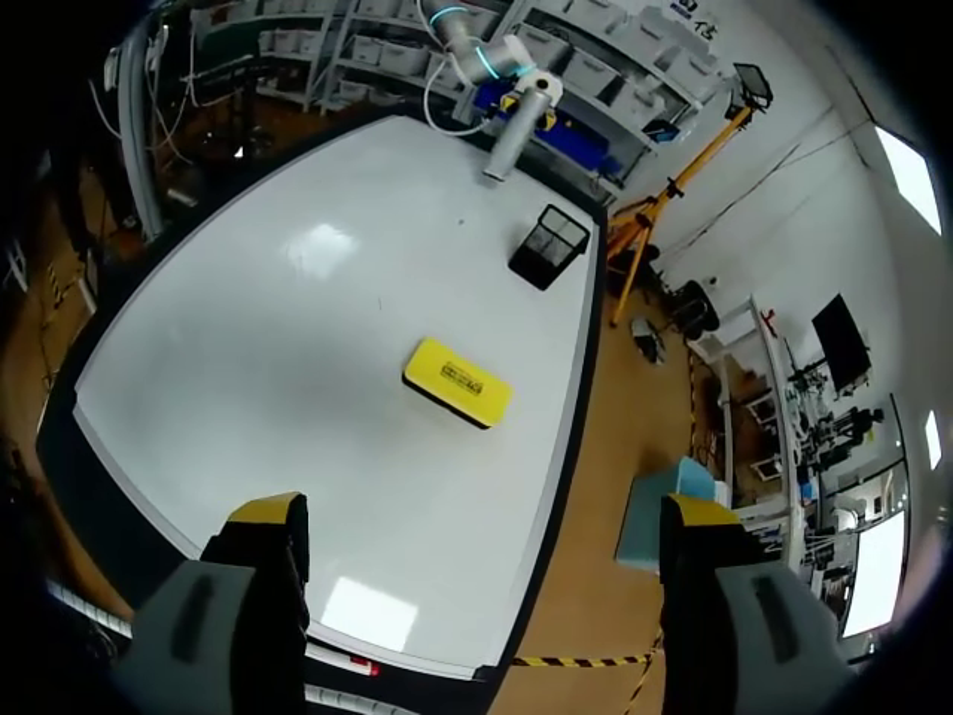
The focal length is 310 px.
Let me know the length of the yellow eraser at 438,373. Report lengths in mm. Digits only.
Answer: 110
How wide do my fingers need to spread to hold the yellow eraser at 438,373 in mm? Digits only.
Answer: 51
